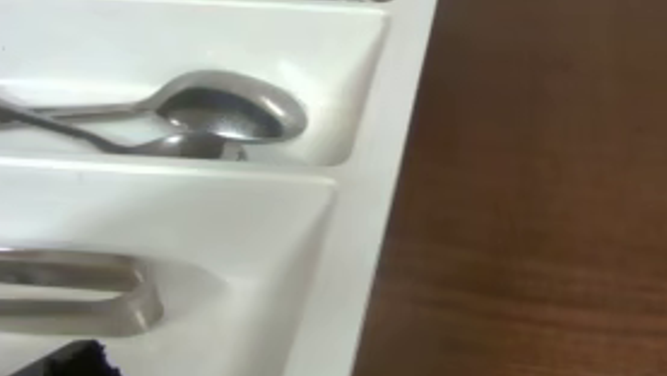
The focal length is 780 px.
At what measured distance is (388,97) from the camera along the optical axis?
0.308 m

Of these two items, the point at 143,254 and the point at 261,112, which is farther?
the point at 261,112

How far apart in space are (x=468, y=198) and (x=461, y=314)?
61 millimetres

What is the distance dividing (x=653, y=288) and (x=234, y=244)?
16.4 centimetres

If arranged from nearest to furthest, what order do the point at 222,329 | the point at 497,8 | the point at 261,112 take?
the point at 222,329, the point at 261,112, the point at 497,8

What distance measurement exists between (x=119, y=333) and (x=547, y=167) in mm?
189

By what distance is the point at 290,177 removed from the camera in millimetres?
286

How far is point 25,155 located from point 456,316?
172 millimetres

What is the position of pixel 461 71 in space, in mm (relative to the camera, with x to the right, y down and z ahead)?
(68, -62, 410)

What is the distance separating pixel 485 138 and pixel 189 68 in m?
0.149

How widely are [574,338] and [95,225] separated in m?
0.189

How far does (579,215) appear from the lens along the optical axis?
327 millimetres

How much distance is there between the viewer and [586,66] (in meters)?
0.398

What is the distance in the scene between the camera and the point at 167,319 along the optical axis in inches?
12.90

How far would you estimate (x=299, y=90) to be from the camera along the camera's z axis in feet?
1.270

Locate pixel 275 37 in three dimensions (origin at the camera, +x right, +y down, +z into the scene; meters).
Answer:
(-0.026, -0.071, 0.373)

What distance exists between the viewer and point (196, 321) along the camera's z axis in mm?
324

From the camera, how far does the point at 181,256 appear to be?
12.95 inches

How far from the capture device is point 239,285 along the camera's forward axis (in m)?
0.326

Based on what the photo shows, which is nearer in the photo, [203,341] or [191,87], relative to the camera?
[203,341]

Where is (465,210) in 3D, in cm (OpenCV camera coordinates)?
(5.8, 1.0, 33.9)

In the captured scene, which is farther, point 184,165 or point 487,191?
point 487,191

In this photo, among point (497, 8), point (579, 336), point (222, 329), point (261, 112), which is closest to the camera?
point (579, 336)
